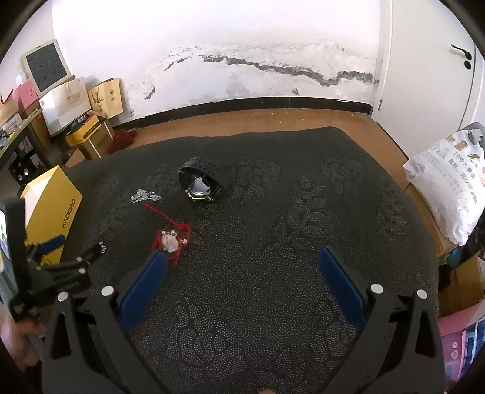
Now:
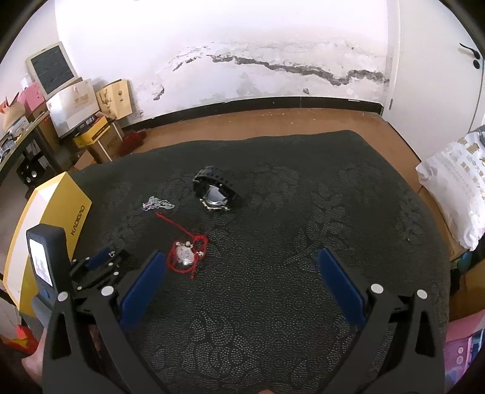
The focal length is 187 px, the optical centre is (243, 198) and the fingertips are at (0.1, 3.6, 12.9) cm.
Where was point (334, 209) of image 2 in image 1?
[315, 200]
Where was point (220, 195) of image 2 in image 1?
[204, 185]
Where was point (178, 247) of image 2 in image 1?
[163, 235]
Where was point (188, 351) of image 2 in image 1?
[172, 337]
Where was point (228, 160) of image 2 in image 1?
[212, 154]
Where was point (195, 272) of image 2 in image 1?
[179, 259]
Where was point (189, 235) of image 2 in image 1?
[174, 224]
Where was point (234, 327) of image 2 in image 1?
[216, 313]
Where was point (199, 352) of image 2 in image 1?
[182, 339]
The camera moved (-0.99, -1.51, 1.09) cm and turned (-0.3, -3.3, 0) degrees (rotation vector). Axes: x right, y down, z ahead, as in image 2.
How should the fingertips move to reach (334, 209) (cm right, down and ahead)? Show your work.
Same point in image 1: (315, 200)
Lens distortion: too large to triangulate
Depth by eye ≈ 24.7 cm
Right of the camera ≈ 13.2 cm
Down from the camera ≈ 1.7 cm
From the fingertips = (right, down, depth) - fingertips = (13.2, 1.7, 24.7) - (0.1, 3.6, 12.9) = (13.1, -1.9, 11.8) cm
Between the fingers? no
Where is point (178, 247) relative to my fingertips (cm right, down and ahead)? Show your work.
Same point in image 1: (163, 235)
Lens distortion: small
Corrected for the turn = (163, 235) rotated by (0.3, 3.3, 0) degrees = (176, 233)
Parallax in y = 233 - 247 = -14 px
Pixels from centre = 233 - 198 = 35 px
Depth = (focal length × move down - pixels from centre × move ahead) / parallax = (187 × (-1.51) - 35 × 1.09) / (-14) = (-282.37 - 38.15) / (-14) = -320.52 / (-14) = 22.9 cm
Right of the camera ≈ -8.7 cm
Down from the camera ≈ 6.5 cm
From the fingertips = (right, down, depth) - fingertips = (-8.7, 6.5, 22.9) - (0.1, 3.6, 12.9) = (-8.8, 2.9, 10.0) cm
Between the fingers? no
